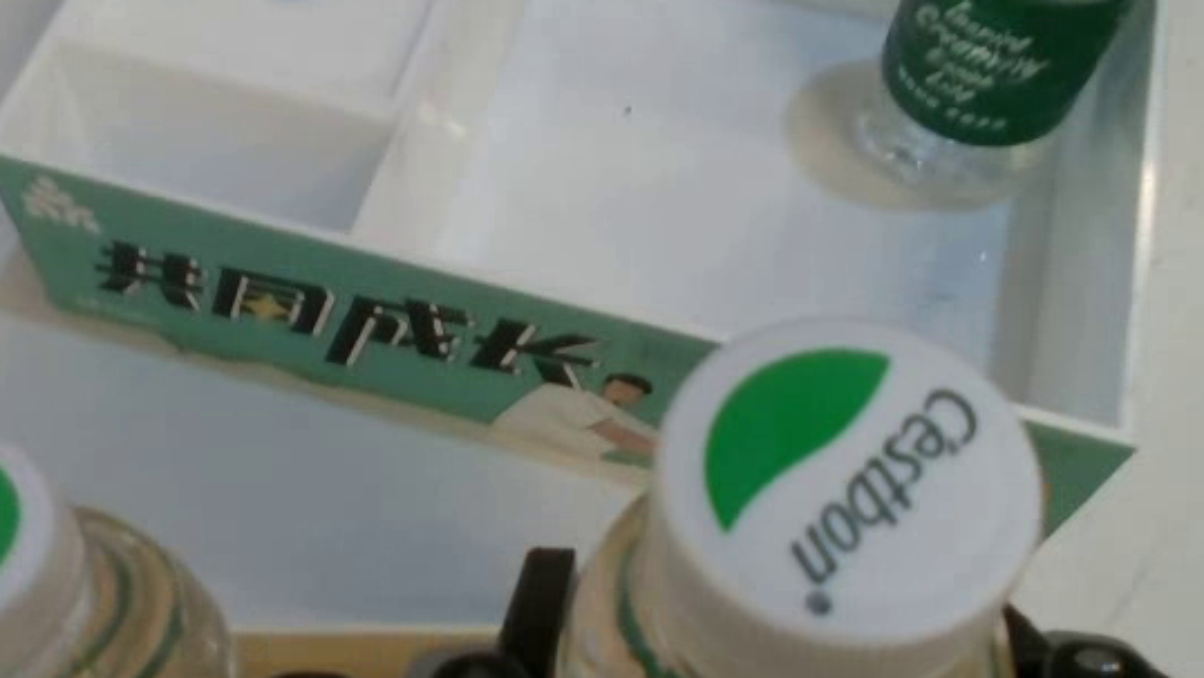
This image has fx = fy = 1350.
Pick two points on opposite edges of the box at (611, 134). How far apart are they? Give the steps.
Physical size ≈ 30.0 cm
Endpoints: (29, 61), (1150, 203)
Apparent size = √((1150 - 29)² + (203 - 61)²) = 1130 px
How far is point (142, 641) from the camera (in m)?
0.216
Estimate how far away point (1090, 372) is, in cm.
35.2
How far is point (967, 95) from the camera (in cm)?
40.1
